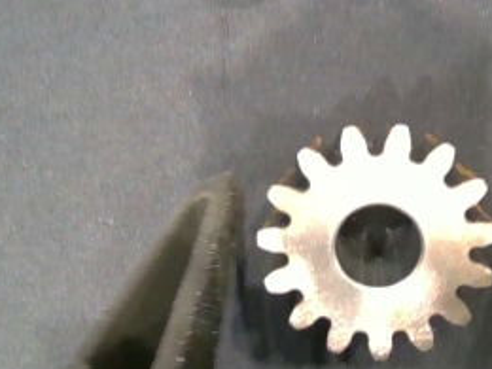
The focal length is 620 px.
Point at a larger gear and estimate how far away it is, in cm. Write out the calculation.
Position in the image: (377, 190)
Edges: (351, 127), (399, 329)
Span in pixels = sqrt((399 - 351)^2 + (329 - 127)^2) = 208 px
Actual span: about 3.5 cm
Distance from the camera = focal length * actual span / span in pixels = 620 * 3.5 / 208 = 10.4 cm
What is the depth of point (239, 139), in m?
0.128
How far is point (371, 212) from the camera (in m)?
0.129
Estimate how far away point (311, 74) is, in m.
0.125
